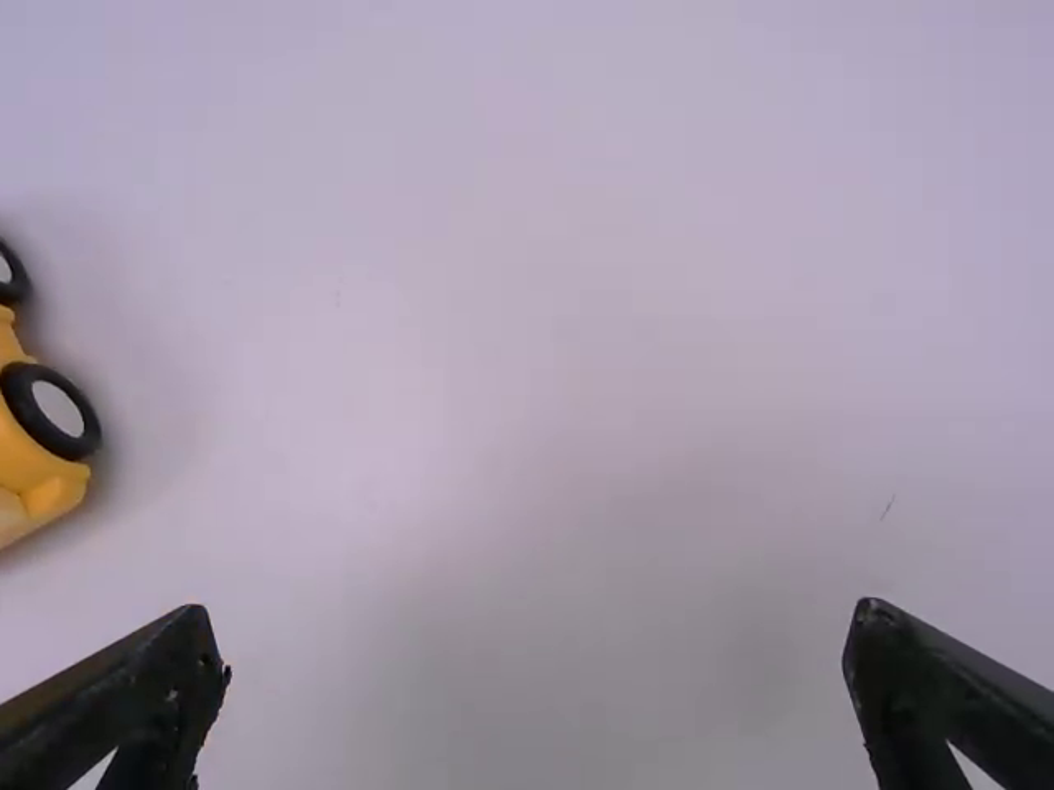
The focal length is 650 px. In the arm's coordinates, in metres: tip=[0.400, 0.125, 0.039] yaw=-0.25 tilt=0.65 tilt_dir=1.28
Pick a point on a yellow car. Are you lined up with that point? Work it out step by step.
Yellow car: at (50, 423)
Spot straight below the gripper: (528, 593)
Gap right in the image ≈ -0.113 m
Gap up in the image ≈ 0.042 m
Image right, in the arm's axes = (cos(yaw), sin(yaw)) = (cos(-0.25), sin(-0.25)) = (0.969, -0.247)
Image up, in the arm's axes = (-sin(yaw), cos(yaw)) = (0.247, 0.969)
Move = gap right × image right + gap up × image up = -0.113 × (0.969, -0.247) + 0.042 × (0.247, 0.969) = (-0.099, 0.069) m
New position = tip + move = (0.400, 0.125) + (-0.099, 0.069) = (0.301, 0.194) m
Length of the move = √((-0.099)² + 0.069²) = 0.121 m
Lined up (within 0.02 m)? 0.121 ≥ 0.02, so no
